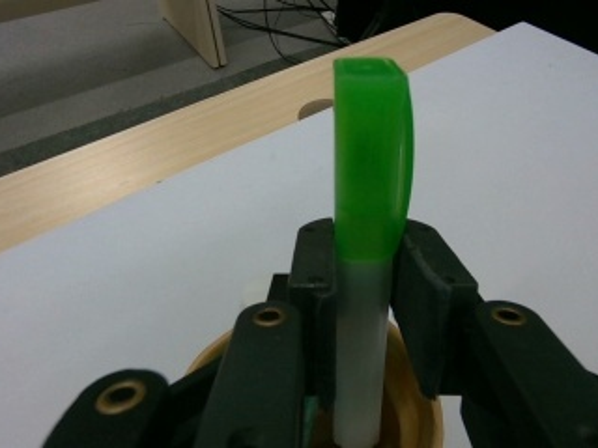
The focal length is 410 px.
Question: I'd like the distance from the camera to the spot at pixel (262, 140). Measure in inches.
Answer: It's roughly 11.9 inches from the lens.

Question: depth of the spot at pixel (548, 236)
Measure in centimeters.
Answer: The depth is 23.7 centimeters.

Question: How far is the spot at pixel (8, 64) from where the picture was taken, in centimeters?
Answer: Somewhere near 172.1 centimeters.

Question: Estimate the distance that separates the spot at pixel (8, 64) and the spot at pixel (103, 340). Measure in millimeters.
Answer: About 1979 millimeters.

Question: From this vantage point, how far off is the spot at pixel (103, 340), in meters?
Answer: The camera is 0.211 meters from the spot at pixel (103, 340).

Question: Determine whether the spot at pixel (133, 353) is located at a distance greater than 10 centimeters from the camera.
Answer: Yes.

